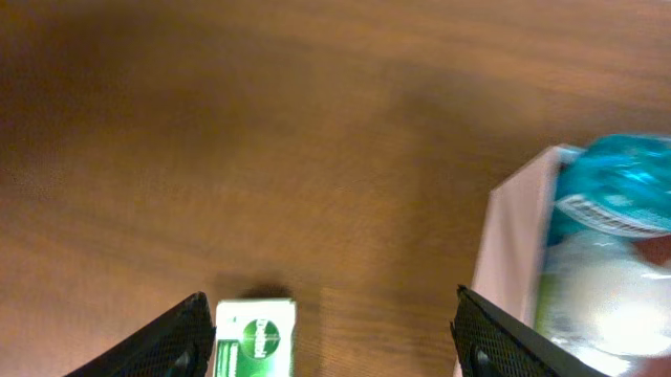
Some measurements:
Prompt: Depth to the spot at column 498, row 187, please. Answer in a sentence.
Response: Seen from the camera, the spot at column 498, row 187 lies at a depth of 11.1 in.

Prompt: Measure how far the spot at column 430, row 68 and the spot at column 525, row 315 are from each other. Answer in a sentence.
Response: Between the spot at column 430, row 68 and the spot at column 525, row 315, the distance is 9.8 in.

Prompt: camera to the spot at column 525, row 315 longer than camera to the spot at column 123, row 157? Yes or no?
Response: no

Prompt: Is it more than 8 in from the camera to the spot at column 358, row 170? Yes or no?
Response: yes

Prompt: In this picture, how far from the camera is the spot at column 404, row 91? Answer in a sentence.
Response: From where the picture was taken, the spot at column 404, row 91 is about 13.3 in away.

